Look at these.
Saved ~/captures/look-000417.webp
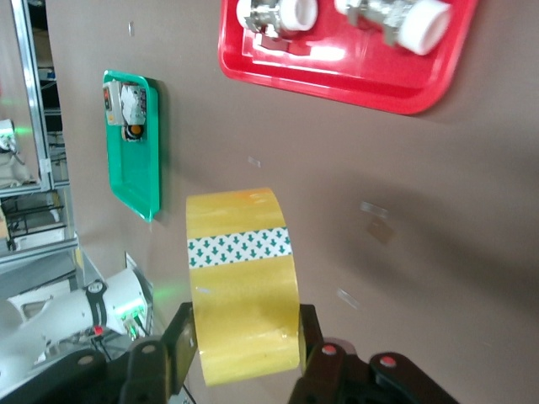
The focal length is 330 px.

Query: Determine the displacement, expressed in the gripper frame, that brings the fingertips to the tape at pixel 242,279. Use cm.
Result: 0.4 centimetres to the left; 1.8 centimetres up; 1.3 centimetres forward
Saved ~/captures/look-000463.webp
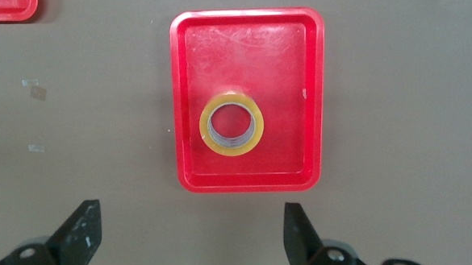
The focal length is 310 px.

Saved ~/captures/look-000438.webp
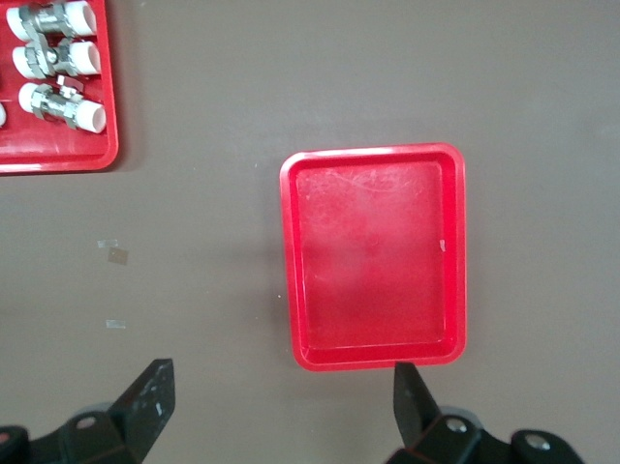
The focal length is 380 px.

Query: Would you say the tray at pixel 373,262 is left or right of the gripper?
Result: right
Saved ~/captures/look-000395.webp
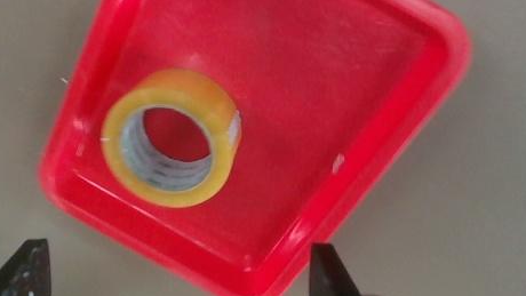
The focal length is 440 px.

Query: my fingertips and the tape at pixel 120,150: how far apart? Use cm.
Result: 22.7 centimetres
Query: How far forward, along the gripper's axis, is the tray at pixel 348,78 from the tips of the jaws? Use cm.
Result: 20.3 centimetres
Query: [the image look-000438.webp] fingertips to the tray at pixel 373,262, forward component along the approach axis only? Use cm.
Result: 41.2 centimetres
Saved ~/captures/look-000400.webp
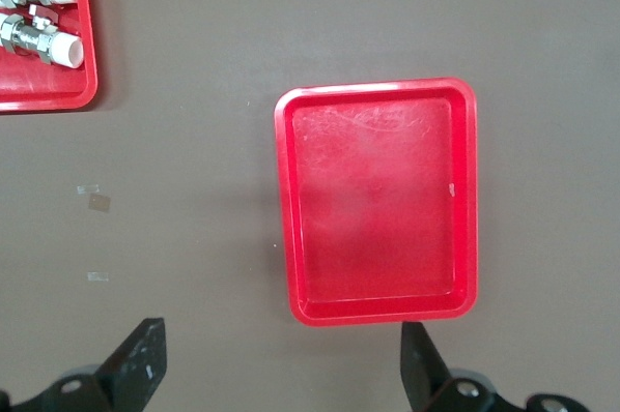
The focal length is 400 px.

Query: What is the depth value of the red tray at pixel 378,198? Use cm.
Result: 56.8 centimetres
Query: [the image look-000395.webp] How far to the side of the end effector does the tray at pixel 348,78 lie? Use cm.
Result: 12.3 centimetres to the right
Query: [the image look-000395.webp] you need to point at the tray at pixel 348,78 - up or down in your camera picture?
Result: up
